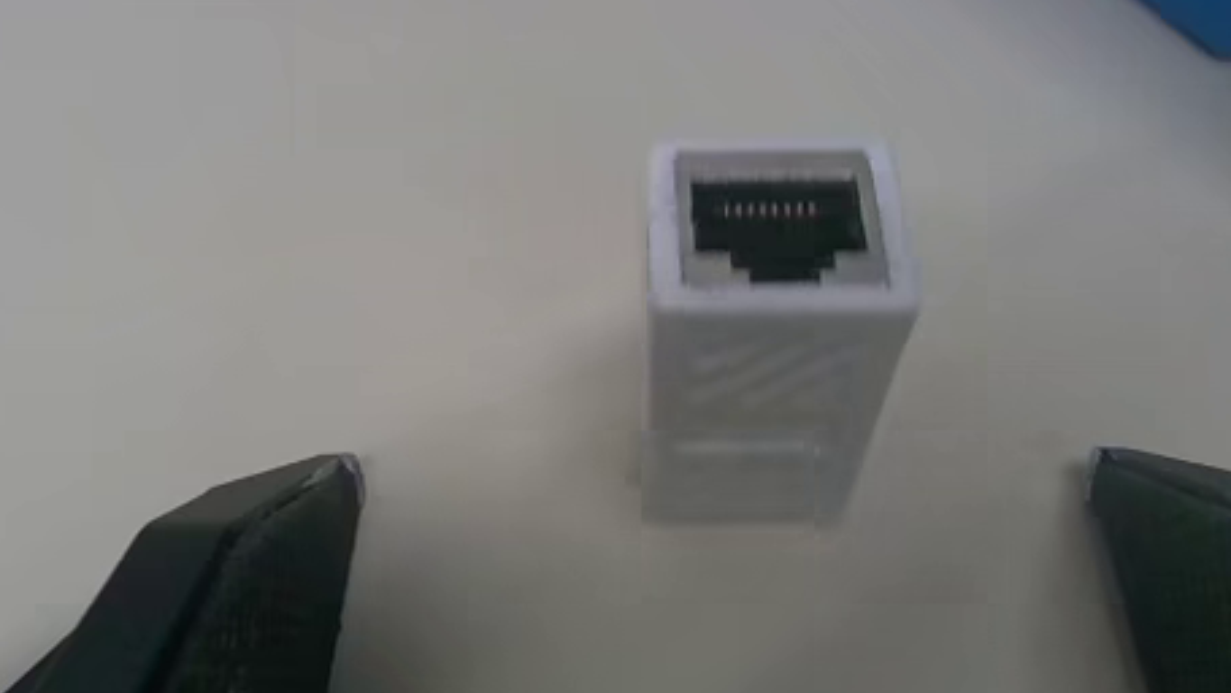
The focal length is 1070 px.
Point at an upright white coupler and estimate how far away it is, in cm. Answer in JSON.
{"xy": [780, 326], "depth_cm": 8.1}
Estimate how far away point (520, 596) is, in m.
0.098
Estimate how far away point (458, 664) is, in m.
0.094
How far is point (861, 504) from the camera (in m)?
0.104
